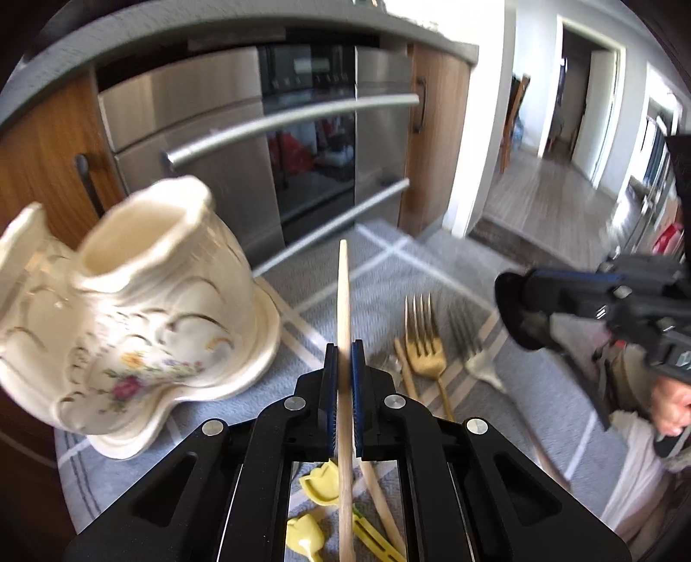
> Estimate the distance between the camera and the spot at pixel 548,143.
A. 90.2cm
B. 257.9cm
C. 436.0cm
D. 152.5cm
B
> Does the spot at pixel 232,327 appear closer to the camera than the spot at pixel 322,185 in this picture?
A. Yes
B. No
A
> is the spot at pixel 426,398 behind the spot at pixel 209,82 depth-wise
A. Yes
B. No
B
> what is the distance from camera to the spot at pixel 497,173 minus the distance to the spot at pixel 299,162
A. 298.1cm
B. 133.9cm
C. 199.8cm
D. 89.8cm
B
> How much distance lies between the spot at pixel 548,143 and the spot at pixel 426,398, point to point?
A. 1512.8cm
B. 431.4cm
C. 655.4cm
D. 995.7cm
B
